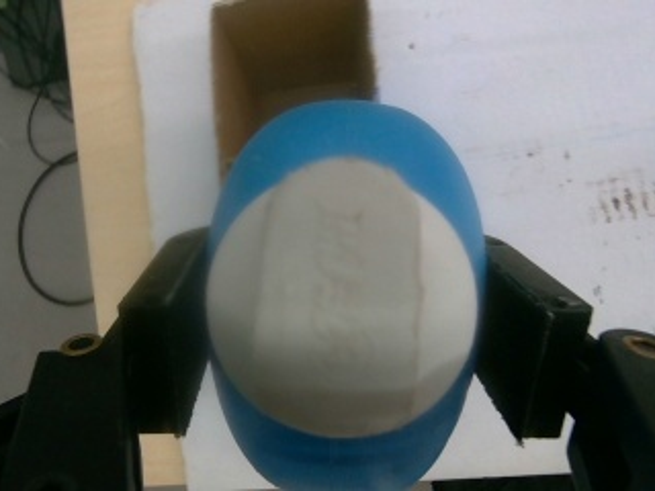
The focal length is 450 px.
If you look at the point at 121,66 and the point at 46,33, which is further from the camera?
the point at 46,33

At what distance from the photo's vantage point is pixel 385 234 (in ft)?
0.235

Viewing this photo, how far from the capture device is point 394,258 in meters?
0.071

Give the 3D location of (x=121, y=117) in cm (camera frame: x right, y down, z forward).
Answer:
(-22.2, -13.8, 46.0)

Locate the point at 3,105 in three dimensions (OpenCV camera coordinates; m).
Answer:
(-0.925, -0.401, 1.183)

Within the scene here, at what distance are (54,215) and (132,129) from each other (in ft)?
2.992

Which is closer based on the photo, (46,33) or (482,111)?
(482,111)

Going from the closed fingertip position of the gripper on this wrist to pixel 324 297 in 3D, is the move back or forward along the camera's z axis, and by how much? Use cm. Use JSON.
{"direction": "back", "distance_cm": 4.4}

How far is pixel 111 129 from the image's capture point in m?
0.462

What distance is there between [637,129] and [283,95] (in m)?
0.321

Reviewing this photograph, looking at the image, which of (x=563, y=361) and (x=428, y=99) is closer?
(x=563, y=361)

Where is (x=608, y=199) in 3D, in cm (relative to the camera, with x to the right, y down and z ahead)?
(25.3, -4.2, 42.2)

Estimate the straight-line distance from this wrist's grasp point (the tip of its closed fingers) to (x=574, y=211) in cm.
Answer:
38.4

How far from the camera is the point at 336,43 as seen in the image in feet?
1.137

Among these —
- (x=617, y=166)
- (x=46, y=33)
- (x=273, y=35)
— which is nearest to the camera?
(x=273, y=35)

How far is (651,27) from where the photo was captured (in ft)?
1.378

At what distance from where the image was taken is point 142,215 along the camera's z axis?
0.461 m

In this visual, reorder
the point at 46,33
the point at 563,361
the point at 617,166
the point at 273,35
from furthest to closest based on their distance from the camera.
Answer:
the point at 46,33, the point at 617,166, the point at 273,35, the point at 563,361

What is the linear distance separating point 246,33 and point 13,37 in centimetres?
124.3

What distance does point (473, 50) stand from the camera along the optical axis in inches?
16.86

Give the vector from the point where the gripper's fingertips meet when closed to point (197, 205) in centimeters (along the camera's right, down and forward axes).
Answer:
(-13.3, -4.9, 33.3)

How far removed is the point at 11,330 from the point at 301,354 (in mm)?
1457

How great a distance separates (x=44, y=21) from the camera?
3.800ft

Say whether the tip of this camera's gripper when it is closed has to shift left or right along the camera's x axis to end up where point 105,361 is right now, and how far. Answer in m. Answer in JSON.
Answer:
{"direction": "left", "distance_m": 0.033}

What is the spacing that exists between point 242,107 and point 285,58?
5.6cm

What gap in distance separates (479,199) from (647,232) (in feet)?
0.483

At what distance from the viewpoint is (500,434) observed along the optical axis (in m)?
0.427
